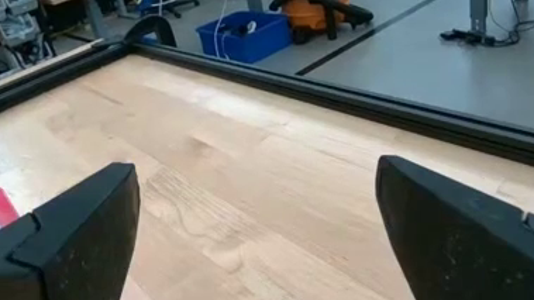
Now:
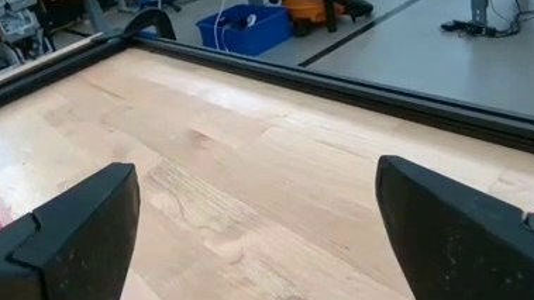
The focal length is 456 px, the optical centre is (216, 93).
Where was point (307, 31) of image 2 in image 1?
[307, 39]
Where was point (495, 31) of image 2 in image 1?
[494, 41]
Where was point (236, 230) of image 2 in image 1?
[234, 239]
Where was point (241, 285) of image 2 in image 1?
[240, 294]
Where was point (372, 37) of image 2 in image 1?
[372, 45]
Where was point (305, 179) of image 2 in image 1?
[304, 189]
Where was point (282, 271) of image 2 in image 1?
[281, 281]
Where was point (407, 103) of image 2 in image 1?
[407, 113]
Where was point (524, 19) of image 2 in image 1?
[523, 28]
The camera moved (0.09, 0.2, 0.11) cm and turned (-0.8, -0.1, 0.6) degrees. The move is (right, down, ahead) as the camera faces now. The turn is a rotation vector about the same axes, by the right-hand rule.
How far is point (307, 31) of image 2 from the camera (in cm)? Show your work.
Same point in image 1: (307, 39)
Lens distortion: small
Corrected for the turn = (307, 39) rotated by (0.8, 0.1, -0.6) degrees = (307, 32)
Disparity in y = 32 - 31 = 1 px, too small to triangulate
Depth: about 273.8 cm
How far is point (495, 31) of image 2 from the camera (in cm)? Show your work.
Same point in image 1: (494, 41)
Lens distortion: small
Corrected for the turn = (494, 41) rotated by (0.8, 0.1, -0.6) degrees = (495, 32)
Disparity in y = 32 - 31 = 1 px, too small to triangulate
Depth: about 208.5 cm
